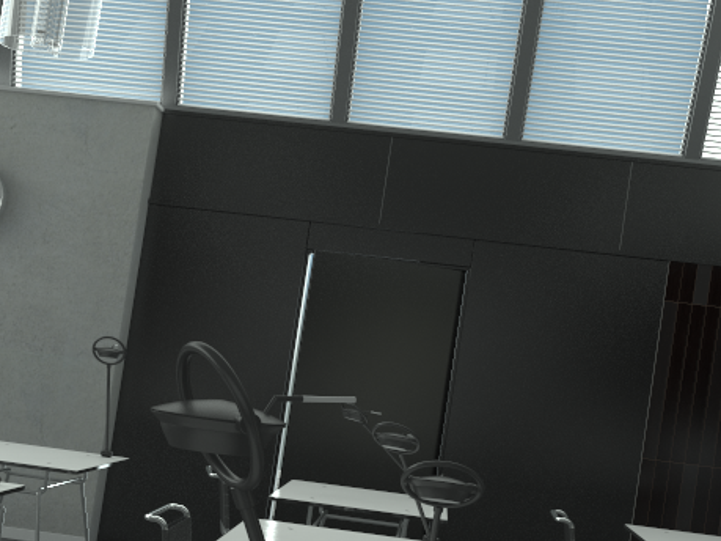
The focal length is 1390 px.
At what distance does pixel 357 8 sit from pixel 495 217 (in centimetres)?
140

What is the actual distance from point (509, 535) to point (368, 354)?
128 centimetres

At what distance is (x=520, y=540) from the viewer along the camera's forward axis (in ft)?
25.4

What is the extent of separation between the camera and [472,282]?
7.87 metres

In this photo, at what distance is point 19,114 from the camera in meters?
7.90

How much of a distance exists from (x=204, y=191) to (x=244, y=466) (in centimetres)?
159

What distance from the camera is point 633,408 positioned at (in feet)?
25.5

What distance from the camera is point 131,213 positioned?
779 centimetres

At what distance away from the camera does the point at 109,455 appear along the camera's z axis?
620 cm

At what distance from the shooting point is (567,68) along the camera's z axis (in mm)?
7805

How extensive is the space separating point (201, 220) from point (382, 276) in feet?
3.60

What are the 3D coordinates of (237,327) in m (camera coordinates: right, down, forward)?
(-0.70, 0.33, 7.92)

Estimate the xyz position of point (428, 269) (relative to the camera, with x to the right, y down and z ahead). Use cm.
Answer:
(38, 0, 788)

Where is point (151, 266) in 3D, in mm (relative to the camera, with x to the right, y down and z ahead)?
(-1204, -22, 7980)

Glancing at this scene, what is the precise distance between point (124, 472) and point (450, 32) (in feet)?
10.1

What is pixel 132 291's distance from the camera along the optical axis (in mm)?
7915

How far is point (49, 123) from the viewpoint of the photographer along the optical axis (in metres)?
7.88

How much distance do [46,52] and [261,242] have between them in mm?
2708
